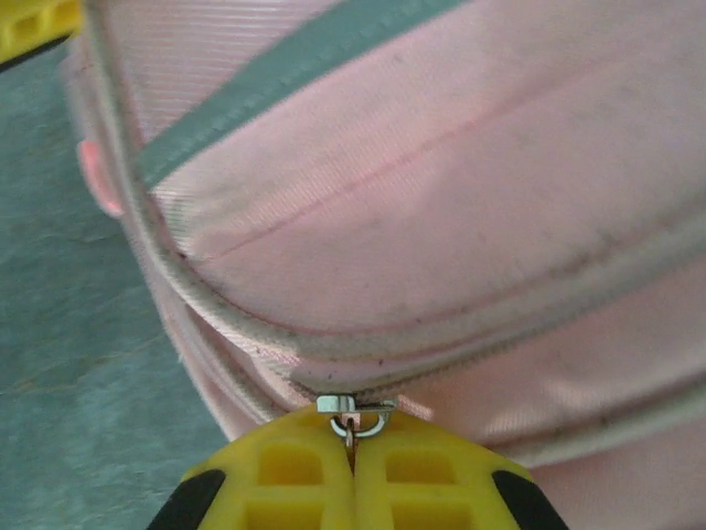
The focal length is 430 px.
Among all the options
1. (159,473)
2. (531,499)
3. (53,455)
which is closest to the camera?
(531,499)

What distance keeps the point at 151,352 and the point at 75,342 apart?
63 millimetres

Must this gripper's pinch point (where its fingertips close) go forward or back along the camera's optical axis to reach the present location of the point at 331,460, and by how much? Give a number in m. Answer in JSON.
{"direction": "back", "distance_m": 0.025}

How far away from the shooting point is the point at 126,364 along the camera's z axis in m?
0.25

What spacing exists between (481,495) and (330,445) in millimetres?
26

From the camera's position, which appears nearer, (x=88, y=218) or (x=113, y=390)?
(x=113, y=390)

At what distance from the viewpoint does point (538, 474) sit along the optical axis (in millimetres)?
142

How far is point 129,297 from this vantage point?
26.0 centimetres

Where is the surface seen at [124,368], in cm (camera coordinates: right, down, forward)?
(-13.5, 6.2, 24.7)

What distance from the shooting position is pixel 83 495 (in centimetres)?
23.5

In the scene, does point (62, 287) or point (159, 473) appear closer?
point (159, 473)

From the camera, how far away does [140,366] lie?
9.59 inches

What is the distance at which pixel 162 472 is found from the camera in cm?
22.1

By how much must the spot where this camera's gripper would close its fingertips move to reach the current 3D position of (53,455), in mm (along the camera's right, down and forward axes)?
(-177, 78, 155)

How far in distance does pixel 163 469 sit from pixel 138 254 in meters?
0.13

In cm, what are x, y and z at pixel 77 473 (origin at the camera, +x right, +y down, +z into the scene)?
(-15.7, 11.9, 24.0)

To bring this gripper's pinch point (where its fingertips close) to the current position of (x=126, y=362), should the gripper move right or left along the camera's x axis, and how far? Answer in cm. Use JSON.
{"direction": "left", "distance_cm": 13.4}

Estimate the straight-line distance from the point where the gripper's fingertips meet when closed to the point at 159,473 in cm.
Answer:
18.1

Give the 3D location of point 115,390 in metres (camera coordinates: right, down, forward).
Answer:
(-0.139, 0.074, 0.245)

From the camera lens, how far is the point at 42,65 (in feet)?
1.17

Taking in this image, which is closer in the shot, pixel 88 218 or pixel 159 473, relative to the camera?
pixel 159 473

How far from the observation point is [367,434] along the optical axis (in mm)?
75

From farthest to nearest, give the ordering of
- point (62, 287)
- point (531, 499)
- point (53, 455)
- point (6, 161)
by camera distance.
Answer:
1. point (6, 161)
2. point (62, 287)
3. point (53, 455)
4. point (531, 499)

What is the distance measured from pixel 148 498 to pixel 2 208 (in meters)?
0.25

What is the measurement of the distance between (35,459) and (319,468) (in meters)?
0.27

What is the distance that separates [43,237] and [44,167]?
0.06m

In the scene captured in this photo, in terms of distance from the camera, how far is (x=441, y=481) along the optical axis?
0.07 metres
